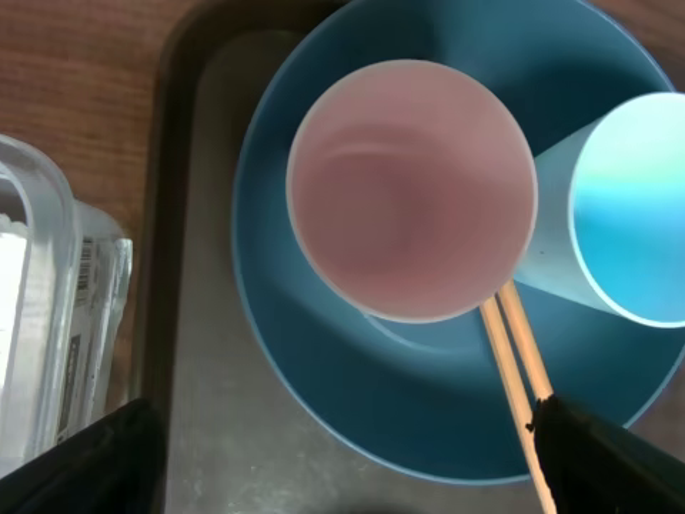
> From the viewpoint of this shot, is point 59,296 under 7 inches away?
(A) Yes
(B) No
A
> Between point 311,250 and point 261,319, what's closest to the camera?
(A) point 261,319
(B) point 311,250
B
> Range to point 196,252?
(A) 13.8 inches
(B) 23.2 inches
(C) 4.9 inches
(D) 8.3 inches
D
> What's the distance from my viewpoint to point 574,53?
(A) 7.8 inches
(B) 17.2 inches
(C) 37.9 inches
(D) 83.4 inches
A
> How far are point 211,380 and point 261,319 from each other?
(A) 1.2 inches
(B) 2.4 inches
B
